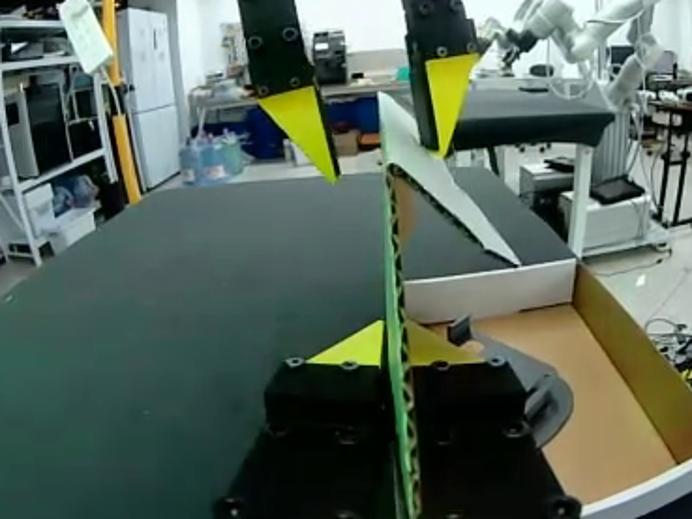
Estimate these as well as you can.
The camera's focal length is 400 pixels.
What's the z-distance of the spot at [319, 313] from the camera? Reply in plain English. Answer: The spot at [319, 313] appears at a camera distance of 329mm.
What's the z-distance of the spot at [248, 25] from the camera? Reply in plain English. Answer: The spot at [248, 25] appears at a camera distance of 114mm.
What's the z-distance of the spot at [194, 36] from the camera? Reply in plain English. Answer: The spot at [194, 36] appears at a camera distance of 4094mm.
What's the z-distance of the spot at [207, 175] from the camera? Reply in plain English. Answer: The spot at [207, 175] appears at a camera distance of 3627mm.
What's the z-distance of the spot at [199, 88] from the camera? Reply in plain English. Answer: The spot at [199, 88] appears at a camera distance of 4248mm.
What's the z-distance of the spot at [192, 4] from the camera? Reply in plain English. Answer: The spot at [192, 4] appears at a camera distance of 3922mm.
